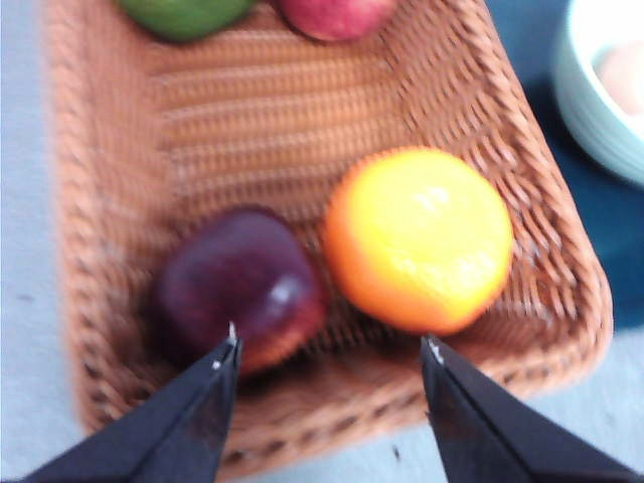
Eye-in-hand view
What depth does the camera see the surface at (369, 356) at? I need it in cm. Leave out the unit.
19.5
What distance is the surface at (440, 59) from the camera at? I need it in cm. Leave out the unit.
23.9
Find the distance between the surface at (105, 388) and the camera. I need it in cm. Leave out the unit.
14.2
